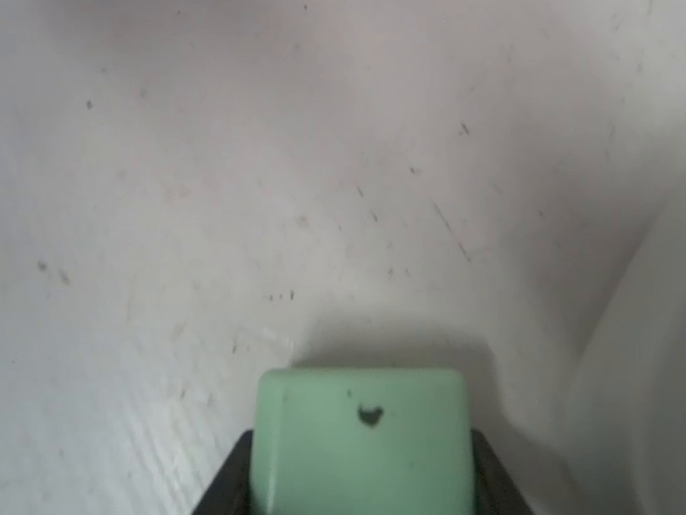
**Question:** Okay, the mint-green square plug located at 365,467 versus the spot at 340,138: which one's closer to the camera?
**Answer:** mint-green square plug located at 365,467

**Question:** Quick sanity check: the spot at 348,308 more than 6.5 inches out from the camera? (Y/N)
**Answer:** N

**Question:** Work out how much farther the spot at 53,109 lies from the camera than the spot at 425,507 does. In inches, please.
**Answer:** 1.8

**Question:** Work out which of the spot at 299,414 and the spot at 495,142 is closer to the camera.
**Answer:** spot at 299,414

